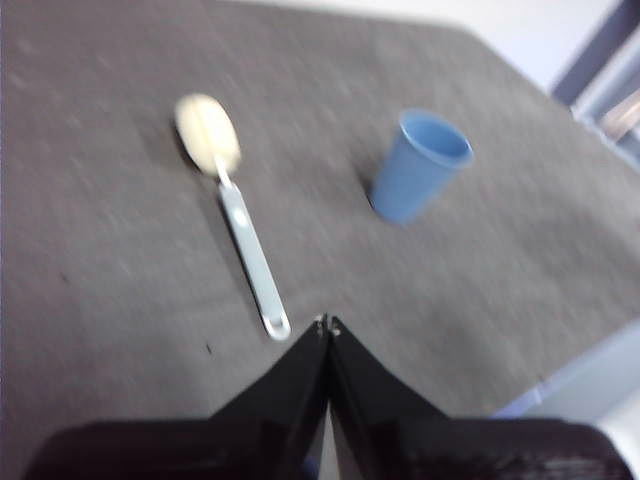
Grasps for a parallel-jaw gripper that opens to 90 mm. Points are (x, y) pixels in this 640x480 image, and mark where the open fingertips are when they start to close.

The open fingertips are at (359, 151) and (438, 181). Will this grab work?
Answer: No

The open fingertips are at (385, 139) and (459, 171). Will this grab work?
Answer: Yes

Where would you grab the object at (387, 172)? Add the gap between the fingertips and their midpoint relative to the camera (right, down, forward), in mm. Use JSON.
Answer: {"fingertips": [[388, 134], [459, 178]], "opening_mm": 90, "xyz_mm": [105, -92, 495]}

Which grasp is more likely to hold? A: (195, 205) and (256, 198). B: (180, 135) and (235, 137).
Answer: A

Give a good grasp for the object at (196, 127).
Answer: [[212, 216], [251, 210]]

